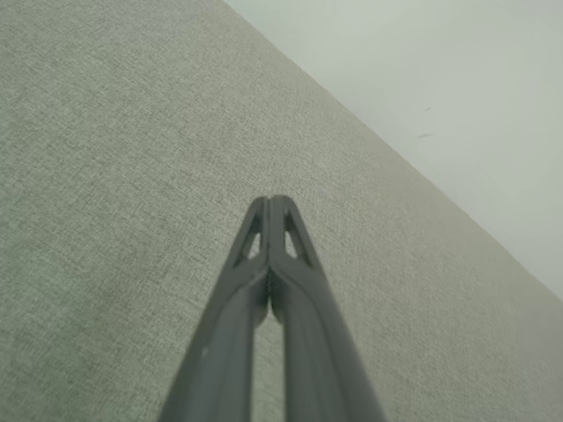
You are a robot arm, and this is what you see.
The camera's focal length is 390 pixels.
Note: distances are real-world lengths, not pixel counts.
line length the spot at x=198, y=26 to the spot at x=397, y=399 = 31.1 centimetres.
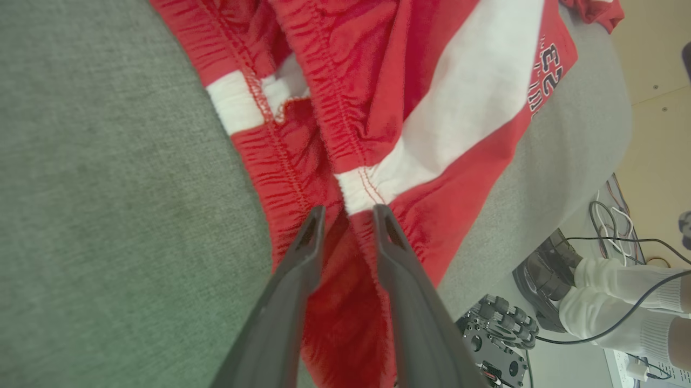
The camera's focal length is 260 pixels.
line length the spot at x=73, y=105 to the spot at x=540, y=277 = 94.4 centimetres.
